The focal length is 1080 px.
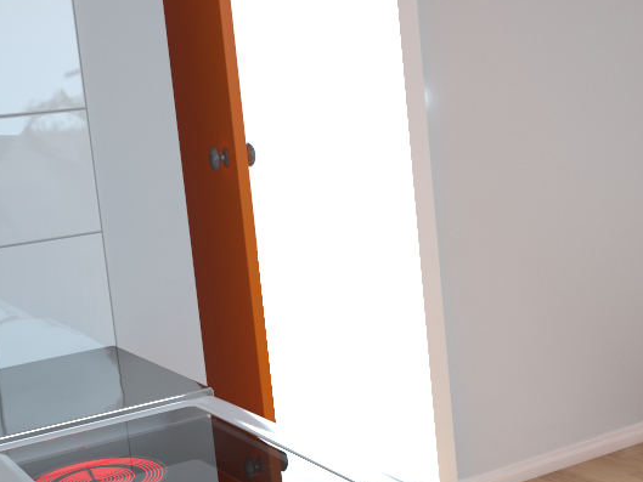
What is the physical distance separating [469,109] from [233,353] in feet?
4.87

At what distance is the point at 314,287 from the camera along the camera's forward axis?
44.0ft

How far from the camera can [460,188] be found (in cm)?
311

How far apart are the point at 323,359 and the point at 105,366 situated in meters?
8.15

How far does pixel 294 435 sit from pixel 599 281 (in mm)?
2456

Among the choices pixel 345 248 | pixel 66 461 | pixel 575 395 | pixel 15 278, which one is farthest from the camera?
pixel 345 248

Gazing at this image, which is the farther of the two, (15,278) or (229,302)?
(229,302)

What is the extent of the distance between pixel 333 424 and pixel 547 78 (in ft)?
15.8

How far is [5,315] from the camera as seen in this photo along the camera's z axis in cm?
156

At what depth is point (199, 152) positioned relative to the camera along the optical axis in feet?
6.16

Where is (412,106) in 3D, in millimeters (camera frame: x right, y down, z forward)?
(250, -371, 2975)

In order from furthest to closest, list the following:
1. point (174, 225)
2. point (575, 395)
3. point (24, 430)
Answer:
point (575, 395) → point (174, 225) → point (24, 430)

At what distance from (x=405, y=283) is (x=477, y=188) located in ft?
32.6

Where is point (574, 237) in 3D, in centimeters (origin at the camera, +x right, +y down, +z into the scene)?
(78, -1, 335)

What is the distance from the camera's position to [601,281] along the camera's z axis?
11.2 feet

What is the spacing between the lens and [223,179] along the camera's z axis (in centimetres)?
179

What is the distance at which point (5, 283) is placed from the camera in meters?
1.56

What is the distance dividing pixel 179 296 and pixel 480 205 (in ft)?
5.32

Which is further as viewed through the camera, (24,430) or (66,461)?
(24,430)

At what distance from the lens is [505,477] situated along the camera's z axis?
3241mm

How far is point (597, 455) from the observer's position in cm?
343

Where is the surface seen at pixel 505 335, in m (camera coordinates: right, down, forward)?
(0.55, 0.28, 3.23)

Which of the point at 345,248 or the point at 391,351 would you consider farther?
the point at 345,248
